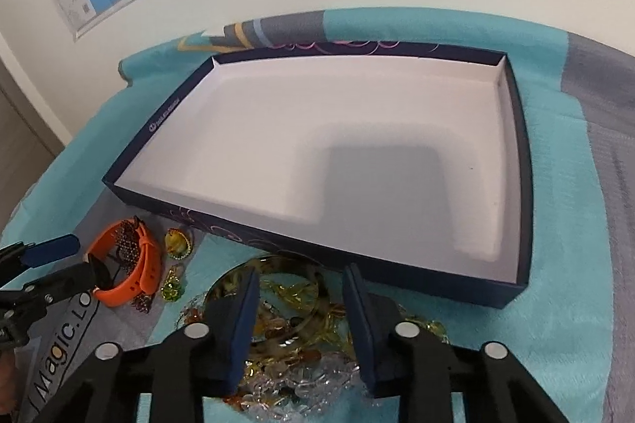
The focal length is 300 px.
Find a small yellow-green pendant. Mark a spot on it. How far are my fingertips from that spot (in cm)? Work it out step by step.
Where the fingertips would meet: at (301, 282), depth ≈ 12.9 cm
Small yellow-green pendant: at (178, 242), depth ≈ 18.5 cm
Ahead = object depth - fingertip depth = 18.5 - 12.9 = 5.6 cm
Right of the fingertips ≈ -8.0 cm
Down from the fingertips ≈ -0.9 cm
Total distance = √(ahead² + right² + down²) = √(5.6² + (-8.0)² + (-0.9)²) = 9.8 cm
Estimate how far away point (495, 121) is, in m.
0.176
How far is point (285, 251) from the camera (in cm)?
15.2
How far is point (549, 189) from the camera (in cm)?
13.6
